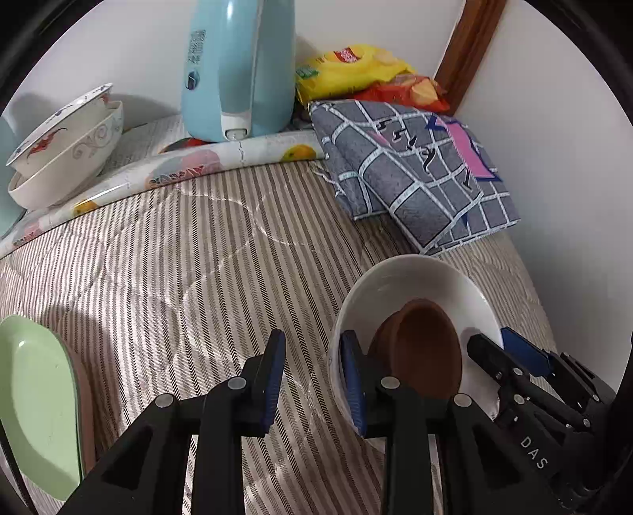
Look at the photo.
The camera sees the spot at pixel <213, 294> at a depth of 0.170 m.
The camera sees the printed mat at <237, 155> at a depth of 0.211 m.
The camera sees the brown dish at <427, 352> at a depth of 0.140 m.
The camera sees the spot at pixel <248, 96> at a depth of 0.172 m.
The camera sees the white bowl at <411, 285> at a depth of 0.153 m.
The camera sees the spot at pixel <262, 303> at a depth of 0.173 m.
